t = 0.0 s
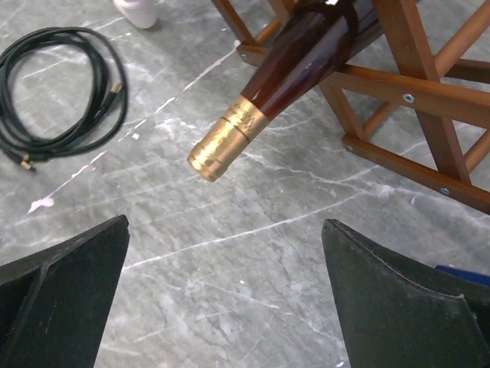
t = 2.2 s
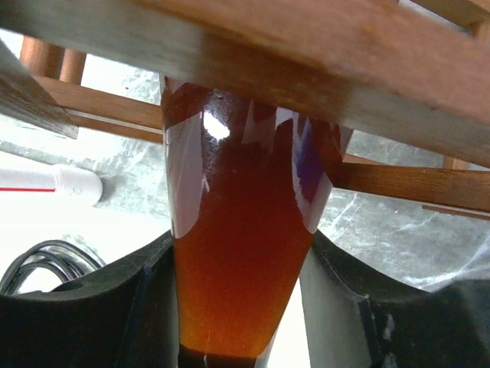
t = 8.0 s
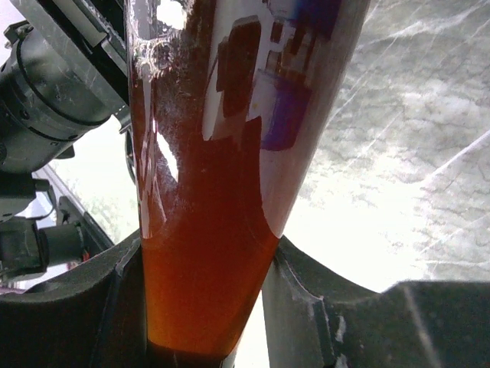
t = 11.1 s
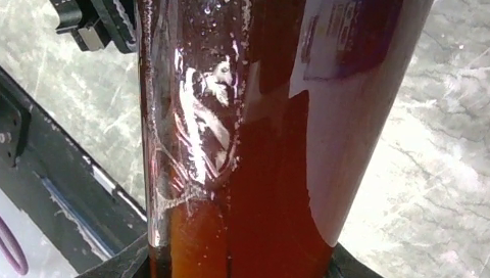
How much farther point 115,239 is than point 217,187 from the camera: 30.6 centimetres.
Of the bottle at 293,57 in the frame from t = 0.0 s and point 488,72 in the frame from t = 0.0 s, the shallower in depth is the bottle at 293,57 in the frame from t = 0.0 s.
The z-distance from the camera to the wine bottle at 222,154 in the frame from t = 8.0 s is 8.3 centimetres.
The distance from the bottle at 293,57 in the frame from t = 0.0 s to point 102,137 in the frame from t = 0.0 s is 24.8 centimetres.
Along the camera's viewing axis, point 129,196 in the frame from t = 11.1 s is 37.7 centimetres out.
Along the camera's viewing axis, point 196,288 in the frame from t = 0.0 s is 35.6 centimetres out.
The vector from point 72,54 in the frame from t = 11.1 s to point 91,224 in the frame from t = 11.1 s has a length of 15.3 centimetres.
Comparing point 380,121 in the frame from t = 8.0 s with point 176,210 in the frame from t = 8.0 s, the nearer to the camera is point 176,210 in the frame from t = 8.0 s.
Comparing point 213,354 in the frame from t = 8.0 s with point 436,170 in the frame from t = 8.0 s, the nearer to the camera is point 213,354 in the frame from t = 8.0 s.
